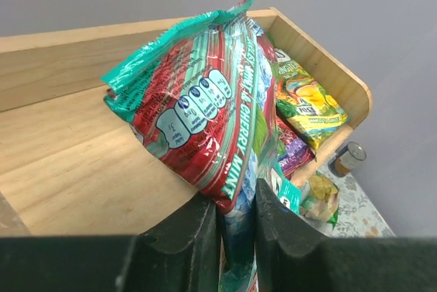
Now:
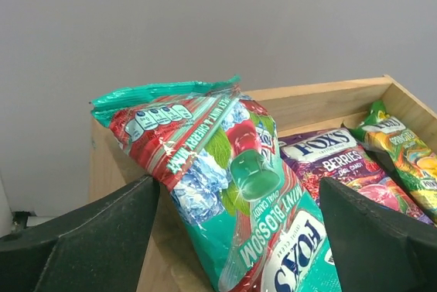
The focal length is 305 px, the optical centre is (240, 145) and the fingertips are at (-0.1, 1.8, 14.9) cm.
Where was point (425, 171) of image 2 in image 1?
[303, 98]
